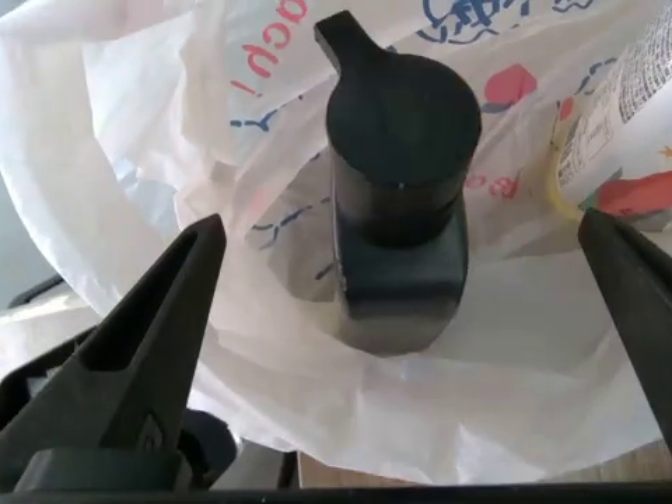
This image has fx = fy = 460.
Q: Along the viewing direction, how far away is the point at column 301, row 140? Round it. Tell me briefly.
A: 24 cm.
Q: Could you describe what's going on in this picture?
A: A black bottle with a pump-style top stands on a crumpled white plastic bag printed with red and blue writing and drawings. Part of a light-coloured container with small print is visible at the right. Dark gripper fingers reach in from both sides, and a bit of wooden surface shows at the bottom.
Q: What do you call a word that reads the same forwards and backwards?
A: A palindrome
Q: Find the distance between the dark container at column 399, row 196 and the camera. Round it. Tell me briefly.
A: That's 9 cm.
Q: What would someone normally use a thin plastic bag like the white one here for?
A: Carrying shopping
